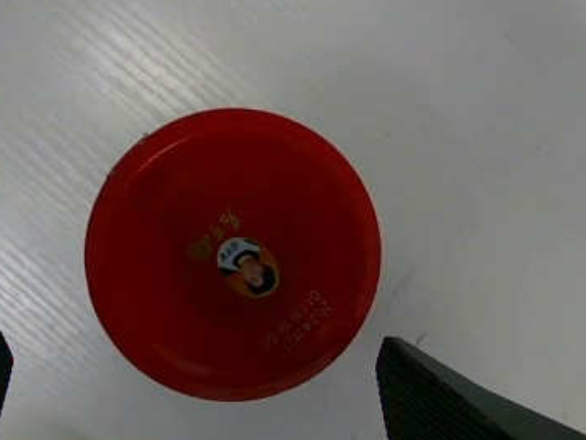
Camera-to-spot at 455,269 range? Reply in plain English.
29 cm.

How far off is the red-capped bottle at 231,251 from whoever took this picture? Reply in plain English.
Around 14 cm.

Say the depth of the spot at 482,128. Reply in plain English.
28 cm.

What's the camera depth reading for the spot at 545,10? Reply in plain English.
Looks like 28 cm.

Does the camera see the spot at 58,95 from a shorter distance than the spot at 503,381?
yep

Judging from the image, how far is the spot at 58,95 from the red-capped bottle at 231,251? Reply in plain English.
Close to 15 cm.

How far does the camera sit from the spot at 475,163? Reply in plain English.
Somewhere near 28 cm.

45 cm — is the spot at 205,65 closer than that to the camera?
yep

